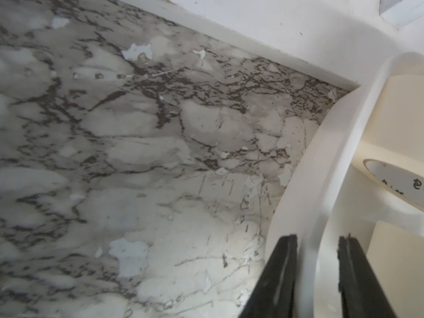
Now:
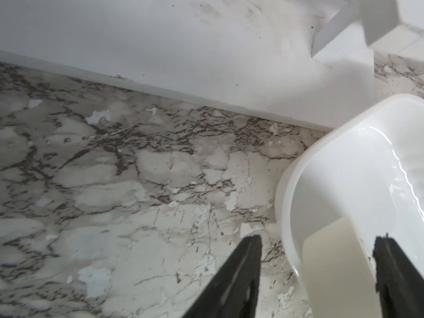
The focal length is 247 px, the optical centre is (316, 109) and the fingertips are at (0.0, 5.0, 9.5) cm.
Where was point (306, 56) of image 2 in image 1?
[374, 13]
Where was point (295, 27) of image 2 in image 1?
out of view
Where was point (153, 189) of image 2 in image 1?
[199, 151]
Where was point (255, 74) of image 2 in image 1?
[319, 23]
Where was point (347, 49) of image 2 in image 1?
[419, 11]
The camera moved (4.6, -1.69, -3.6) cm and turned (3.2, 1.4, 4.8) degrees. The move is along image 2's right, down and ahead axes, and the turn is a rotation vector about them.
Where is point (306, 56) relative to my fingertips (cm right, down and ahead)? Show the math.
Match in image 1: (374, 13)
Lens distortion: small
Corrected for the turn = (374, 13) rotated by (-3.2, -1.4, -4.8) degrees = (359, 25)
Parallax in x = 359 − 306 = 53 px
Pixels from centre = 359 − 316 = 43 px
Depth = (focal length × move right − pixels from centre × move ahead) ÷ parallax = (247 × 4.6 − 43 × (-3.6)) ÷ 53 = (1136.2 − (-154.8)) ÷ 53 = 1291 ÷ 53 = 24.4 cm
Right of the camera ≈ -1.0 cm
Down from the camera ≈ -4.9 cm
From the fingertips = (right, down, depth) − fingertips = (-1.0, -4.9, 24.4) − (0.0, 5.0, 9.5) = (-1.0, -9.9, 14.9) cm
Between the fingers? no
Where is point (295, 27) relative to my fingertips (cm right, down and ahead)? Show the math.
Match in image 1: out of view, so can't triangulate
Estimated depth ≈ 24.0 cm
Right of the camera ≈ -2.1 cm
Down from the camera ≈ -7.4 cm
From the fingertips = (right, down, depth) − fingertips = (-2.1, -7.4, 24.0) − (0.0, 5.0, 9.5) = (-2.1, -12.4, 14.5) cm
Between the fingers? no
